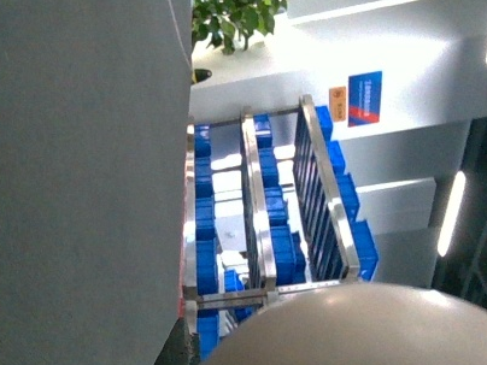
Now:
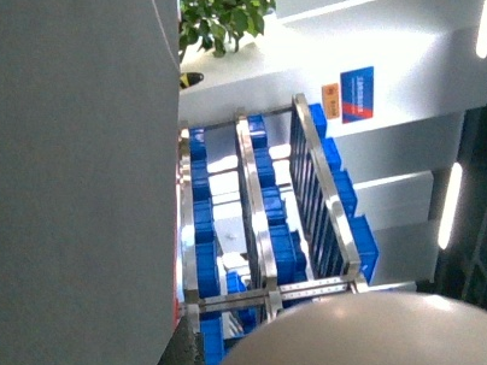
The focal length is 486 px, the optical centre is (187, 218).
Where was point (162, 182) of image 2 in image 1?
[171, 182]
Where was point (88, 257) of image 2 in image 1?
[101, 257]
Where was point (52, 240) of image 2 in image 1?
[69, 240]
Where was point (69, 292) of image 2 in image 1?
[83, 292]
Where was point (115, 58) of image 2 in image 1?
[132, 56]
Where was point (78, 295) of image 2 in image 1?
[91, 295]
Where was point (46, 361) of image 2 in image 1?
[60, 361]
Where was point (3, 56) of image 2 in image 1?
[29, 55]
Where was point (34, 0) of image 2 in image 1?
out of view
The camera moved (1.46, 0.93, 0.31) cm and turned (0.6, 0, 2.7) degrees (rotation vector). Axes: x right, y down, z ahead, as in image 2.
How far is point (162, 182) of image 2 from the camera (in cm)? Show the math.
Match in image 1: (171, 182)
Lens distortion: small
With the camera's turn undone = (171, 182) rotated by (-0.6, 0, -2.7) degrees = (169, 188)
Parallax in x = 169 - 162 = 7 px, too small to triangulate
Estimated depth ≈ 89.1 cm
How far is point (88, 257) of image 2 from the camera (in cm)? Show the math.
Match in image 1: (101, 257)
Lens distortion: small
With the camera's turn undone = (101, 257) rotated by (-0.6, 0, -2.7) degrees = (103, 266)
Parallax in x = 103 - 88 = 15 px
Pixels from centre = 103 - 187 = -84 px
Depth = (focal length * move right - pixels from centre * move ahead) / parallax = (486 * 1.46 - (-84) * 0.31) / 15 = (709.56 - (-26.04)) / 15 = 735.6 / 15 = 49.0 cm
